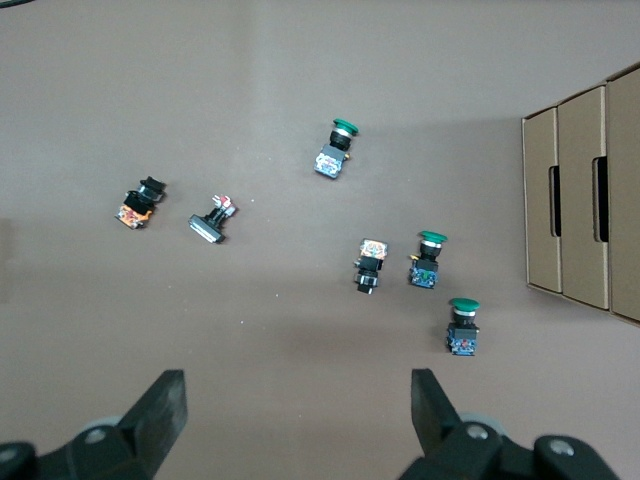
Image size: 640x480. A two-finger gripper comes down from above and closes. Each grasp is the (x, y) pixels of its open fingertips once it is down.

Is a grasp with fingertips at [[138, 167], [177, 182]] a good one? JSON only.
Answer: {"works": false, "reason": "slips"}

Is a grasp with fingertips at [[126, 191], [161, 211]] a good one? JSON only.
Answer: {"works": true}

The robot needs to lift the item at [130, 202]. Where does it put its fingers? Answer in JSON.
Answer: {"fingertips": [[142, 173], [147, 234]]}

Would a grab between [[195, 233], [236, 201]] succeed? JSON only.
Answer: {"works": true}

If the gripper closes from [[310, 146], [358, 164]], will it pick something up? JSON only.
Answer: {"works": true}

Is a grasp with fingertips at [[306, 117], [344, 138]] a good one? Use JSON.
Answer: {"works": false, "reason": "finger_hits_object"}

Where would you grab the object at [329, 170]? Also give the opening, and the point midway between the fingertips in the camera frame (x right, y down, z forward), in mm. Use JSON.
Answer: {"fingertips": [[319, 141], [355, 159]], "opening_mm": 59, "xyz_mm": [22, -133, 565]}

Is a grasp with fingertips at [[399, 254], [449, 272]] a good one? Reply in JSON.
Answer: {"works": true}

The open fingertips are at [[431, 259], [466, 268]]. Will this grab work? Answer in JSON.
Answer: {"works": false, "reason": "finger_hits_object"}

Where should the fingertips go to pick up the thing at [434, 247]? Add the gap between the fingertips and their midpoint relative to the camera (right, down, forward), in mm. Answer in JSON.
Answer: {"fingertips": [[406, 254], [442, 262]], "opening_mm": 55, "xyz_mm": [152, 25, 576]}

